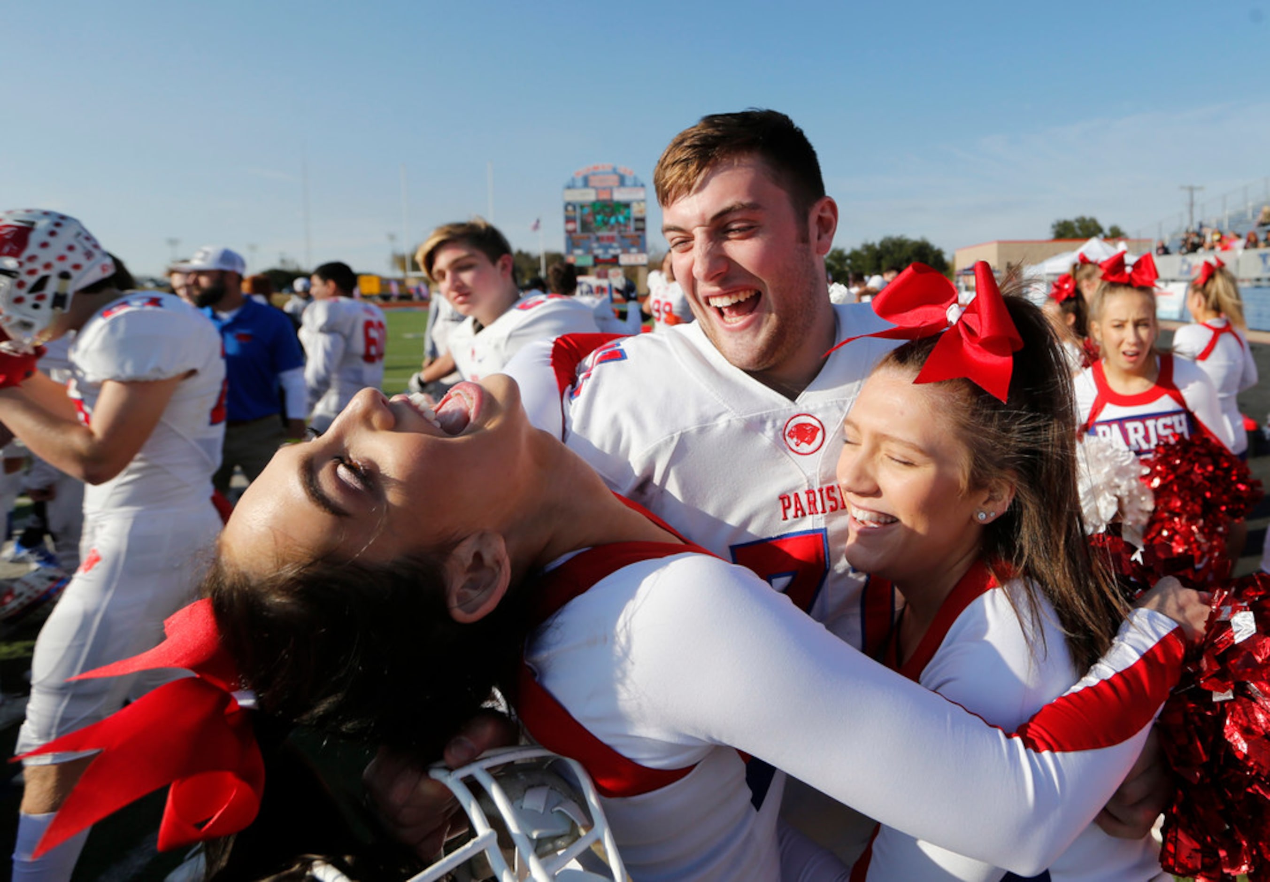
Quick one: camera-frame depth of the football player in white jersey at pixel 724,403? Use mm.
around 950 millimeters
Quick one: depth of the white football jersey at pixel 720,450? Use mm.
around 939 millimeters
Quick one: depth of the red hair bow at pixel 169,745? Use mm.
around 689 millimeters
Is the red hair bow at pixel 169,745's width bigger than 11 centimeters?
yes
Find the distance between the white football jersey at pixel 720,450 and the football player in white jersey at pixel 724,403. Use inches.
around 1.8 inches
